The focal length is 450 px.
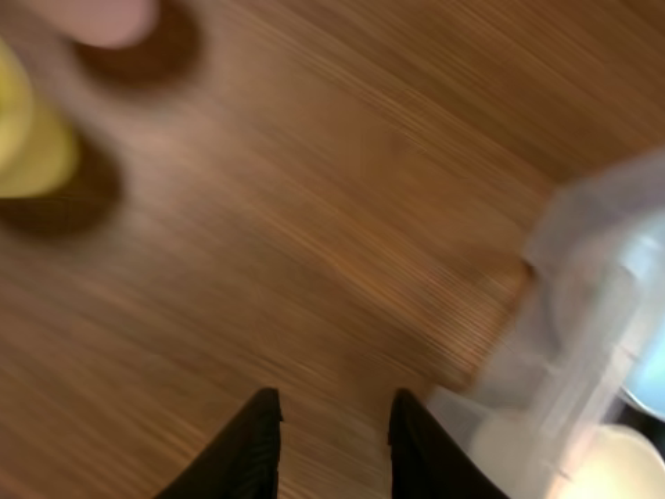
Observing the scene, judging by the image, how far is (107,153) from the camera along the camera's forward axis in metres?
0.27

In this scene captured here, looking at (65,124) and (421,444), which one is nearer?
(421,444)

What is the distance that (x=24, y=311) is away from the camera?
0.26 m

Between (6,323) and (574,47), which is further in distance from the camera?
(574,47)

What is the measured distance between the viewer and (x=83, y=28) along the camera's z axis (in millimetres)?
265

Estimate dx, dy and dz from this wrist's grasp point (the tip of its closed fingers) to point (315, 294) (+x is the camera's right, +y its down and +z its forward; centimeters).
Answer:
(-1.1, -0.6, 18.7)

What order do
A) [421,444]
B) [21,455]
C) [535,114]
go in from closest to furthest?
[421,444] < [21,455] < [535,114]

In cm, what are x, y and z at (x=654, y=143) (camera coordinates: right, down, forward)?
(23.6, -7.7, 32.2)

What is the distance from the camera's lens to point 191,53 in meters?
0.27

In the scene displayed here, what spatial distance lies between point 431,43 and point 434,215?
0.12m

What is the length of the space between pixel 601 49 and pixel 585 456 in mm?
287

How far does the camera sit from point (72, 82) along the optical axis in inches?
10.37

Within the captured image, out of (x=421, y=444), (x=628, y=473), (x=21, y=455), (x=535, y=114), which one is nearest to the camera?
(x=421, y=444)

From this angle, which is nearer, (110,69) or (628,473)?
(628,473)

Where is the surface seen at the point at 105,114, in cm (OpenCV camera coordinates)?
(-13.3, -8.0, 26.6)

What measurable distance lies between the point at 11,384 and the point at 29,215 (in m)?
0.10

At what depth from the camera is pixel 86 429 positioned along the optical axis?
0.26 metres

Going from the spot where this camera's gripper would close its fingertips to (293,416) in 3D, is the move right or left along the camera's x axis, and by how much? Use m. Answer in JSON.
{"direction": "left", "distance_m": 0.025}

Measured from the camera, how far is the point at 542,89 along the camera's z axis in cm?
30.9

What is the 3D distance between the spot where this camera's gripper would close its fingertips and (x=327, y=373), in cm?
19.3

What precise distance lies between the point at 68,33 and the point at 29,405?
8.49 inches

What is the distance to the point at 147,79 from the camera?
27.0 cm

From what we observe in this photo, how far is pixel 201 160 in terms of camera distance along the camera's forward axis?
0.27m

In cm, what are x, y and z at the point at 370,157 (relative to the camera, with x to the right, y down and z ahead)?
(2.5, -5.9, 29.0)

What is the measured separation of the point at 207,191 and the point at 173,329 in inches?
3.32

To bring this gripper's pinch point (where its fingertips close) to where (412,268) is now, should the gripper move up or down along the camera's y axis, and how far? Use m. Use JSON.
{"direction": "up", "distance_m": 0.022}

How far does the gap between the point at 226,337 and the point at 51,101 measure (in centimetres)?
17.1
